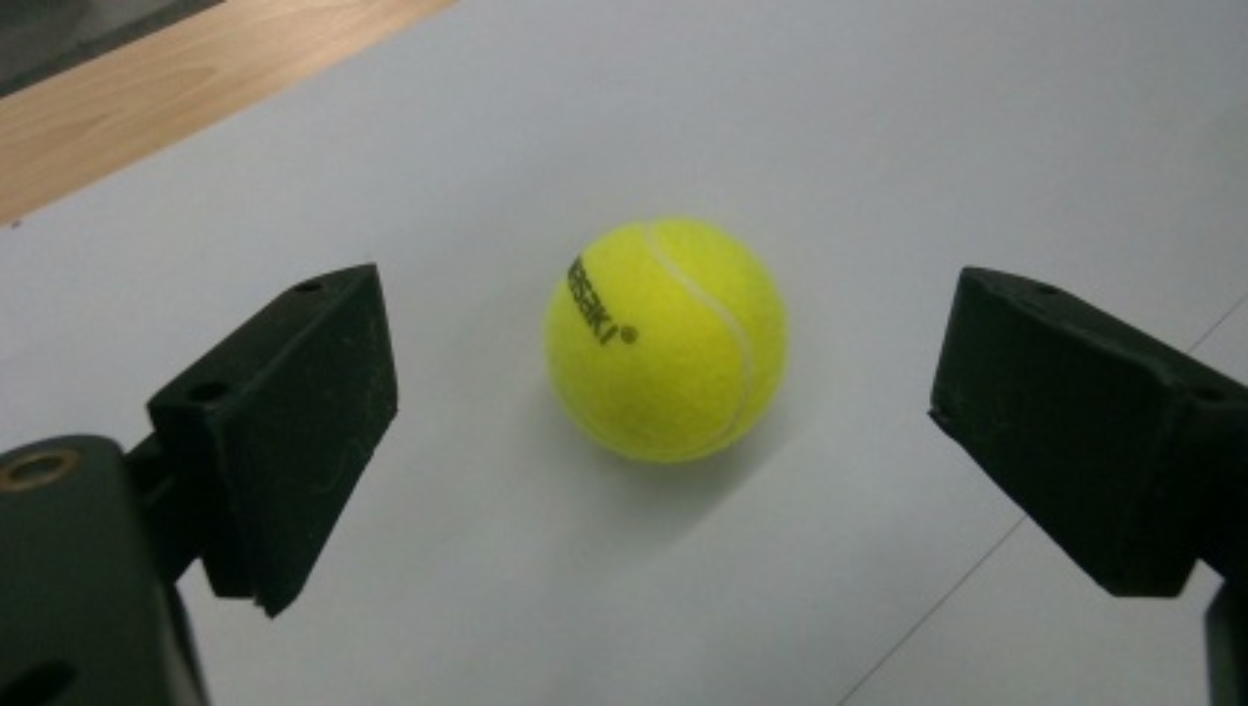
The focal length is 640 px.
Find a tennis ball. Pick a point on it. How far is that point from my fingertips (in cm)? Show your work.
Where the fingertips would meet: pixel (651, 325), depth ≈ 10.8 cm
Tennis ball: pixel (663, 316), depth ≈ 14.7 cm
Forward = object depth - fingertip depth = 14.7 - 10.8 = 3.9 cm
Right of the fingertips ≈ 0.4 cm
Down from the fingertips ≈ -0.4 cm
Straight-line distance = √(forward² + right² + down²) = √(3.9² + 0.4² + (-0.4)²) = 3.9 cm
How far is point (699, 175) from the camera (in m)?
0.24
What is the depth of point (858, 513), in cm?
19.0
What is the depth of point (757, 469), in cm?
19.6
